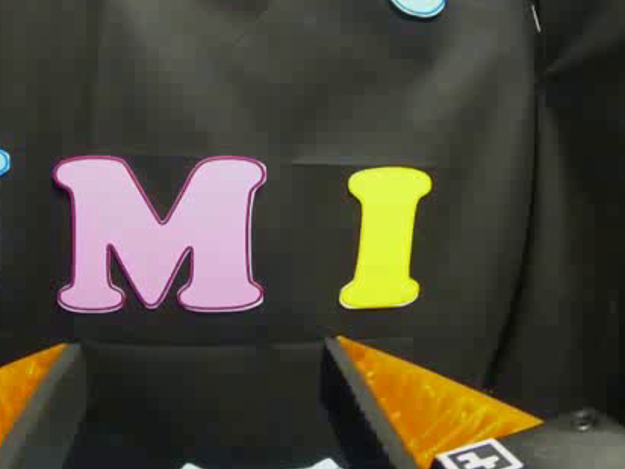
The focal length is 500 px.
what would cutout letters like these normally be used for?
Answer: spelling out words on a display
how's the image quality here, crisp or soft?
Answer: a bit soft, low resolution
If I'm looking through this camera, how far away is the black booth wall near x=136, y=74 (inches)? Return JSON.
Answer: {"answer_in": 29.9}
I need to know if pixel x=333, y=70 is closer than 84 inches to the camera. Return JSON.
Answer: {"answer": true}
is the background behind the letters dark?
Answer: Yes, the letters are on a black backing.
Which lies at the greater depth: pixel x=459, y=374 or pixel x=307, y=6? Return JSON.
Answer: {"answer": "pixel x=459, y=374"}
